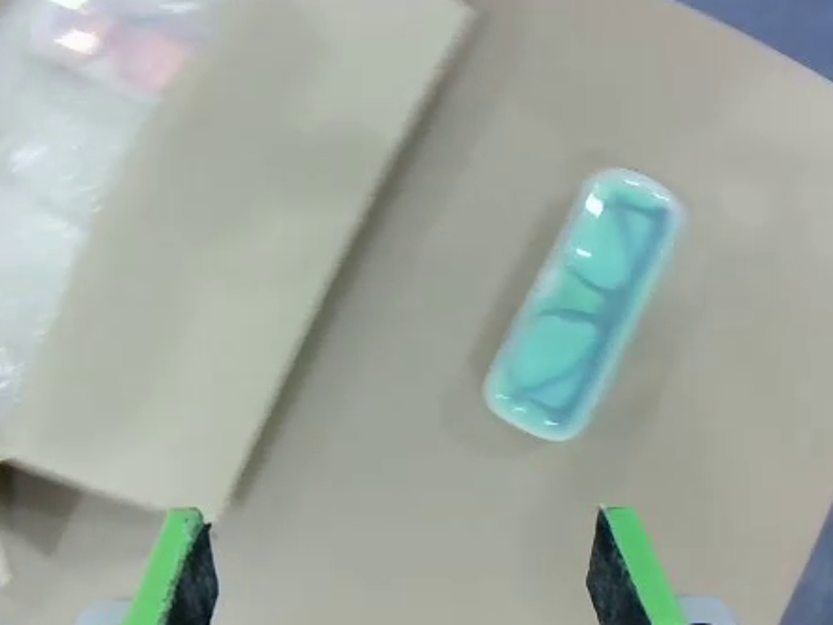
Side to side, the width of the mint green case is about 59 millimetres.
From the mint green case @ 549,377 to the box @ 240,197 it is 190 millimetres.
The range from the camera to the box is 331 millimetres.
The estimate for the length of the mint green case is 158 millimetres.
